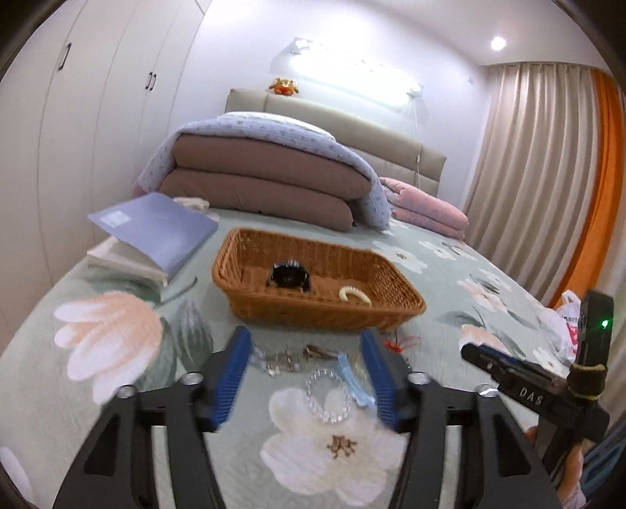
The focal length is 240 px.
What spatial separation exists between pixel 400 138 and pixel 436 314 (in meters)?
1.770

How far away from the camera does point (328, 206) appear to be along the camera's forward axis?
0.736m

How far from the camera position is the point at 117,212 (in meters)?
0.318

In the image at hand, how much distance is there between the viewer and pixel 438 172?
6.008 feet

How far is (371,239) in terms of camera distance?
0.786 m

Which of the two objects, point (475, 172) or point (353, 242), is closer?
point (353, 242)

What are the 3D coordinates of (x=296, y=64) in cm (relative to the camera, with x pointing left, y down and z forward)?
(9.3, -164.4, 143.3)

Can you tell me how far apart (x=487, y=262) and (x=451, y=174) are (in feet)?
4.233

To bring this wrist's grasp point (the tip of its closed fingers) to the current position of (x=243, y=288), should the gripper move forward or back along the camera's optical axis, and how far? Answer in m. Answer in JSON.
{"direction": "forward", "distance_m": 0.114}

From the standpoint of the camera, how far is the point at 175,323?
0.250m

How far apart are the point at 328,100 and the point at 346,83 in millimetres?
238

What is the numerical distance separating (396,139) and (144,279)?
1.979 m

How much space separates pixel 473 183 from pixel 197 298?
8.560 feet

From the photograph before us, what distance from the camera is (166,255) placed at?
325 millimetres

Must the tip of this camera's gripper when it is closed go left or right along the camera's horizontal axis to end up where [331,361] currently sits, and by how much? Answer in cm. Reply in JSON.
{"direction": "right", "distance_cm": 2.7}

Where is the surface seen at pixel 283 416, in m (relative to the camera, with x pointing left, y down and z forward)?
(0.023, 0.136, 0.192)

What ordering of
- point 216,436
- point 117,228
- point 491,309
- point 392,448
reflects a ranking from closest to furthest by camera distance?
point 216,436
point 392,448
point 117,228
point 491,309

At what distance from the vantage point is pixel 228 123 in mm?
575

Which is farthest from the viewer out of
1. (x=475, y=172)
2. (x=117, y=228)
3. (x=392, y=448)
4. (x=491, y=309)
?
(x=475, y=172)

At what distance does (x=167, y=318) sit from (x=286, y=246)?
0.230m

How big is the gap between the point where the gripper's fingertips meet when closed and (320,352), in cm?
15.2

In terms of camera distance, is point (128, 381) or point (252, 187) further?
point (252, 187)

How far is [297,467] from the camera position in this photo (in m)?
0.147

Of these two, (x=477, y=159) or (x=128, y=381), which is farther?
(x=477, y=159)

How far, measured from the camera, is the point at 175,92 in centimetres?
137.9

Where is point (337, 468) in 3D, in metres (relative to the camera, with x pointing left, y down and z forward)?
(-0.024, 0.170, 0.152)

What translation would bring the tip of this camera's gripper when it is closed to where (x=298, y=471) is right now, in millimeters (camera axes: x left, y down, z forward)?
(8, 129, 14)
